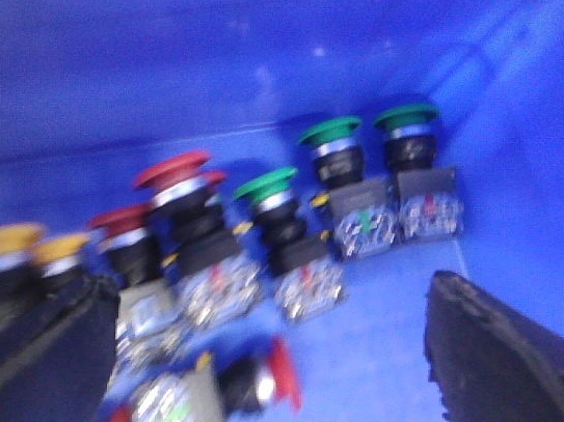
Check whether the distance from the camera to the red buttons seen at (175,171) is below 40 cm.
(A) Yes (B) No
(A) Yes

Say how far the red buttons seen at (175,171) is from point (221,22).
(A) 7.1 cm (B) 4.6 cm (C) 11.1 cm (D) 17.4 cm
(A) 7.1 cm

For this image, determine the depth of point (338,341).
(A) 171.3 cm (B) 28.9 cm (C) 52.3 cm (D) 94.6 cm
(B) 28.9 cm

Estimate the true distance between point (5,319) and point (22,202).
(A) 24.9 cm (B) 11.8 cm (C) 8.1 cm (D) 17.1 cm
(C) 8.1 cm

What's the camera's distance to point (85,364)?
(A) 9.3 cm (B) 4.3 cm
(A) 9.3 cm

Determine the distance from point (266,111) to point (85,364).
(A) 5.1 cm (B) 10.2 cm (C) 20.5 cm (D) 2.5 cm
(C) 20.5 cm

